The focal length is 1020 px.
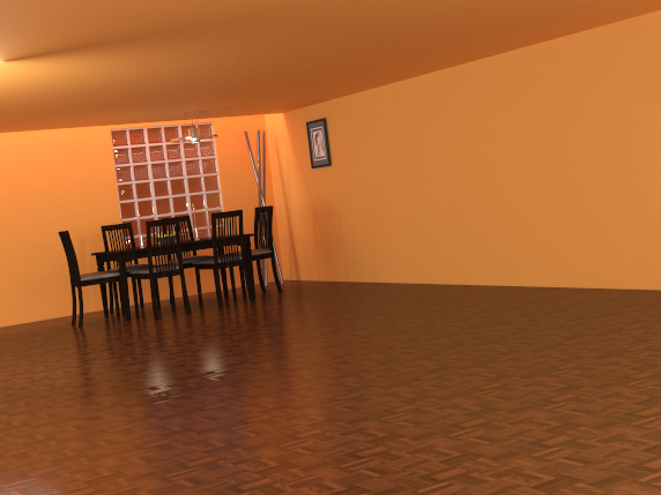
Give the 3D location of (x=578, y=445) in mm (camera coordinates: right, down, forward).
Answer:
(751, 600, 3126)

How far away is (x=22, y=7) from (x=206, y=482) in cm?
200

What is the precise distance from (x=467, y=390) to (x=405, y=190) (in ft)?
15.3

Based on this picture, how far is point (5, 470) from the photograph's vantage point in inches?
148

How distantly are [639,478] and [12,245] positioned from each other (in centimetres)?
768

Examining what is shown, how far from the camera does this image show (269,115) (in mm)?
10620

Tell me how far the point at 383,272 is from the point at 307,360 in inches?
151

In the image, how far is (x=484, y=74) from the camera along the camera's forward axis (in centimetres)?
757

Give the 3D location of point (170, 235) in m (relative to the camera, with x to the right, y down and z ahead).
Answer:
(-1.38, -0.10, 8.87)

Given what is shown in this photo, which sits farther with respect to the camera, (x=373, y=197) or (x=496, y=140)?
(x=373, y=197)

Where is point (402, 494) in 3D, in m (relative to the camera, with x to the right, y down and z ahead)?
(0.20, 0.68, 2.87)

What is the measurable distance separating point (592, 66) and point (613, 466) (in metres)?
4.26

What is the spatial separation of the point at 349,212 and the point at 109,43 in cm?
470

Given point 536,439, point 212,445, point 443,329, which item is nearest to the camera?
point 536,439

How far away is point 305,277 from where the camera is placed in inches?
409

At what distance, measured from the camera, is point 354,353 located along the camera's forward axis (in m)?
5.40

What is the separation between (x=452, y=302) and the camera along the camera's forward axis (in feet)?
23.2

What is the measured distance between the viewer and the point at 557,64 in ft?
22.6

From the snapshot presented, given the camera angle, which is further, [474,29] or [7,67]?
[474,29]

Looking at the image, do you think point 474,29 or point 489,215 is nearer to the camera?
point 474,29

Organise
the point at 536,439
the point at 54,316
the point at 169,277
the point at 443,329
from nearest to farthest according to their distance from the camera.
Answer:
the point at 536,439 → the point at 443,329 → the point at 169,277 → the point at 54,316

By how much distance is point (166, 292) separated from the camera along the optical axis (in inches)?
400

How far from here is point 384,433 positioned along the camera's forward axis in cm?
360
